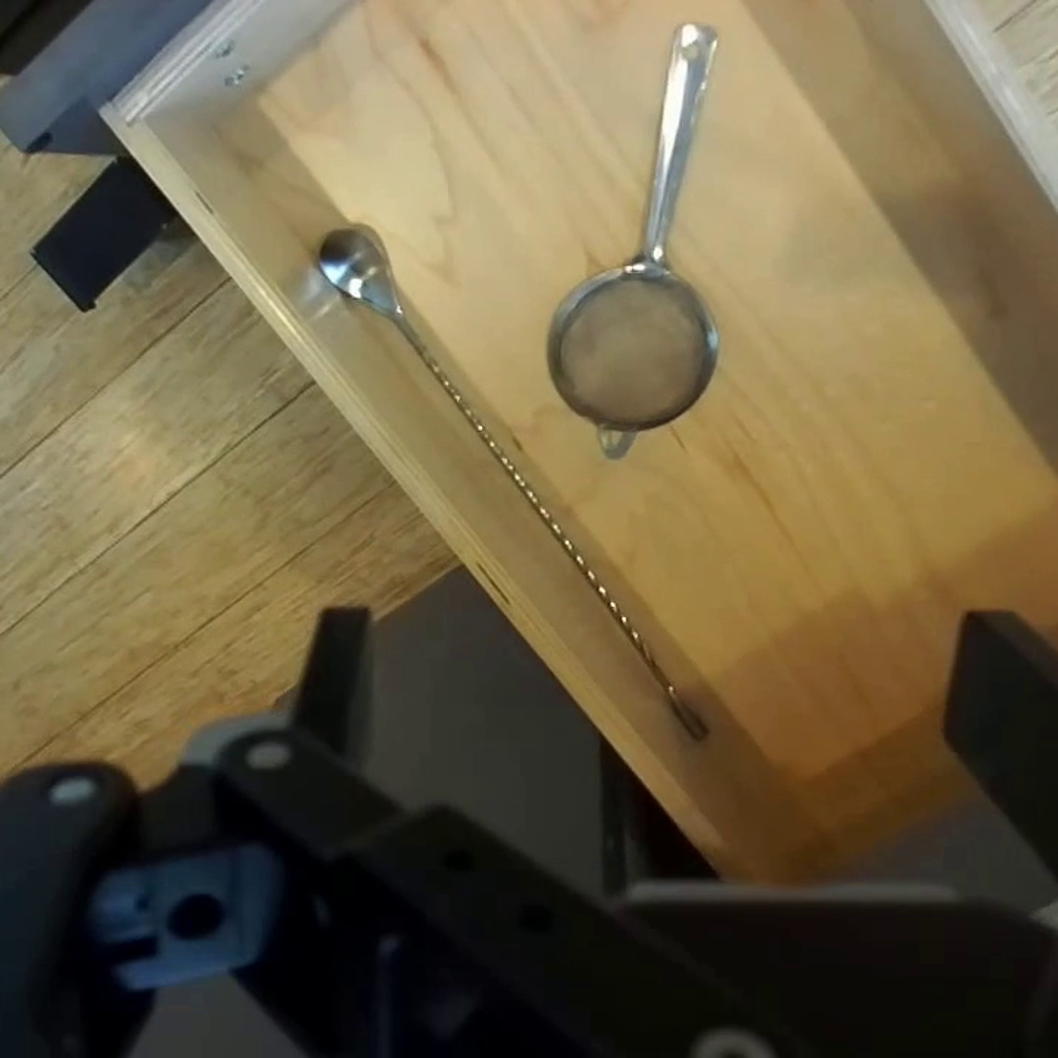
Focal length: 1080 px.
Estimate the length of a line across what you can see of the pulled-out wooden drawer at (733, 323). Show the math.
Real size ≈ 26.3 cm
Endpoints: (456, 548), (1020, 91)
Apparent size = √((1020 − 456)² + (548 − 91)²) = 726 px
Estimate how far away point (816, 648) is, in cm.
53.7
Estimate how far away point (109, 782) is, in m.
0.111
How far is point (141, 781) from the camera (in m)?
1.445
